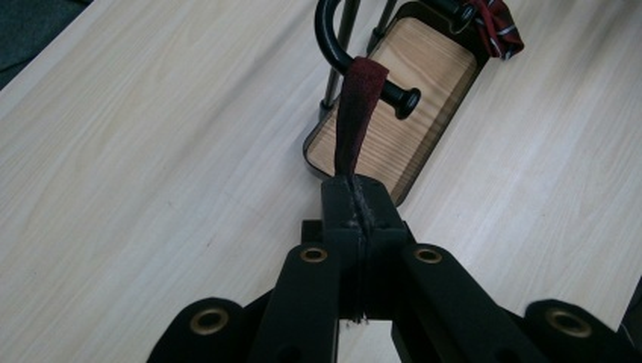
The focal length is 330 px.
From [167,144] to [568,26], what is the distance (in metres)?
0.44

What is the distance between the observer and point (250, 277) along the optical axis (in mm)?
288

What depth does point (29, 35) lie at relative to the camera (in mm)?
1089

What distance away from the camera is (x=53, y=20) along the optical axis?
110.5 cm

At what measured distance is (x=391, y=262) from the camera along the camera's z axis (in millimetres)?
83

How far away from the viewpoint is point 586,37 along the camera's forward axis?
356 millimetres

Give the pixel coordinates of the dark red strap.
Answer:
(356,114)

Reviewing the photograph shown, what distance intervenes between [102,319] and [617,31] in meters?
0.59

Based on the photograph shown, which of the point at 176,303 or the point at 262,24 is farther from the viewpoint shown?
the point at 262,24

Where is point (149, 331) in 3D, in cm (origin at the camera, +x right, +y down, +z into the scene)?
(-14.5, 12.7, 27.6)

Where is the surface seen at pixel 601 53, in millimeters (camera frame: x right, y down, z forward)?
(303, -139, 352)

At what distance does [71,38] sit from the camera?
1.091 ft

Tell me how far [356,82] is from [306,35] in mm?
269

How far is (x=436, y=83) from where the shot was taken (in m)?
0.33

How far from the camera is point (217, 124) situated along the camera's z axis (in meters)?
0.32

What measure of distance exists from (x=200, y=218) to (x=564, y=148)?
35.9 centimetres

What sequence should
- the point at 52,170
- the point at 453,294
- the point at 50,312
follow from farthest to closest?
the point at 52,170
the point at 50,312
the point at 453,294

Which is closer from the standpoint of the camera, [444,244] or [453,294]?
[453,294]
